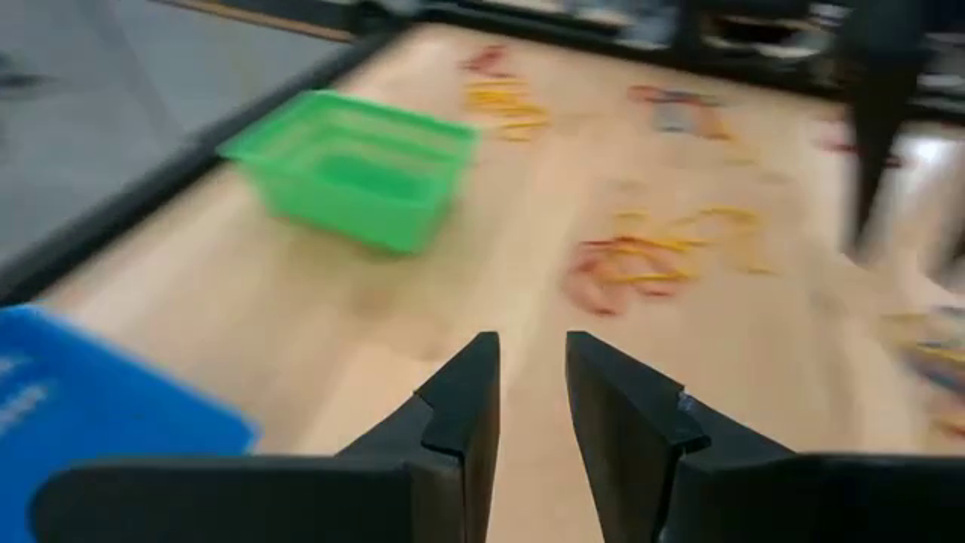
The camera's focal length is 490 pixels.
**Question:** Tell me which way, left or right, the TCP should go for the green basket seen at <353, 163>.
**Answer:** Left.

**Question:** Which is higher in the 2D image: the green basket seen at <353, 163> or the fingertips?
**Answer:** In the 2D image, the green basket seen at <353, 163> appears higher than the fingertips.

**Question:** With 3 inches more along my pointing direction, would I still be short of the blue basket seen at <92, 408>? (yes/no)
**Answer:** yes

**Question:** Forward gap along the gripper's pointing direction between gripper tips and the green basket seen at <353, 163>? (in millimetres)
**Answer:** Roughly 337 millimetres.

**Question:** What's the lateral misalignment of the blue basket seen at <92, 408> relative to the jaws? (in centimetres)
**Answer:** Estimate: 21.8 centimetres left.

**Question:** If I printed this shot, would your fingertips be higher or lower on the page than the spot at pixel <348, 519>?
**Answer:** The fingertips are higher in the shot.

